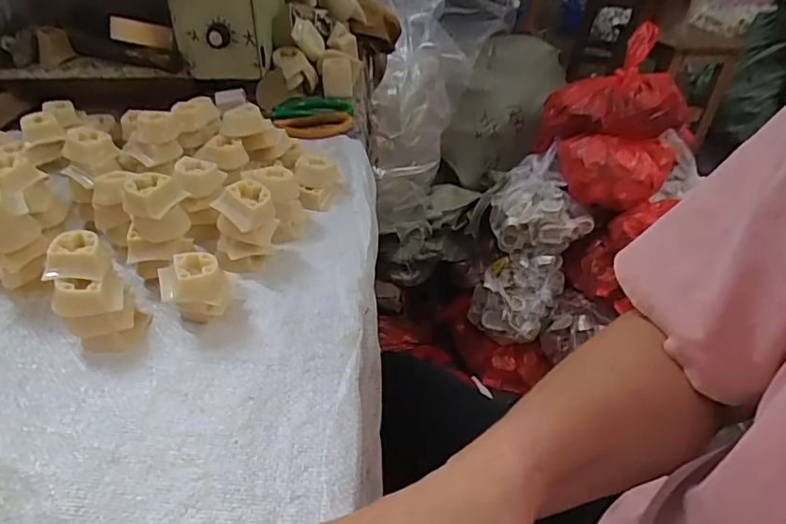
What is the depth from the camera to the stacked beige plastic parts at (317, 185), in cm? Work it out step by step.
Opposite edges: (314, 153), (315, 210)
True size across the line of sight ≈ 5.5 cm
Apparent size = sqrt((315 - 314)^2 + (210 - 153)^2) = 57 px
Focal length ≈ 530 px
Depth = focal length * true size / apparent size = 530 * 5.5 / 57 = 51.1 cm
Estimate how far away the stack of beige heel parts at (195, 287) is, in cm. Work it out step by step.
Opposite edges: (159, 286), (232, 286)
True size across the line of sight ≈ 5.2 cm
Apparent size = 232 - 159 = 73 px
Depth = focal length * true size / apparent size = 530 * 5.2 / 73 = 37.8 cm
